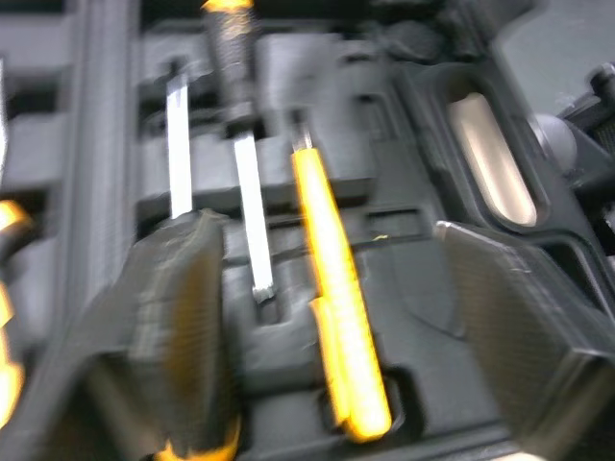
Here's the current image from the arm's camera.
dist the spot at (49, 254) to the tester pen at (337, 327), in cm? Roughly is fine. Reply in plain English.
From the spot at (49, 254) to the tester pen at (337, 327) it is 10 cm.
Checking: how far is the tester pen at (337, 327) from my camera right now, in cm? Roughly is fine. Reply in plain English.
From the lens, the tester pen at (337, 327) is about 12 cm away.
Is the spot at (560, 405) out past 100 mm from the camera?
no
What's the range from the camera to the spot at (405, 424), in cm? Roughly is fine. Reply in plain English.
The range from the camera to the spot at (405, 424) is 12 cm.
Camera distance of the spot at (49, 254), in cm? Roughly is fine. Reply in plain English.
From where the picture was taken, the spot at (49, 254) is about 13 cm away.
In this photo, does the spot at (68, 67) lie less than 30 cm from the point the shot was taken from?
yes
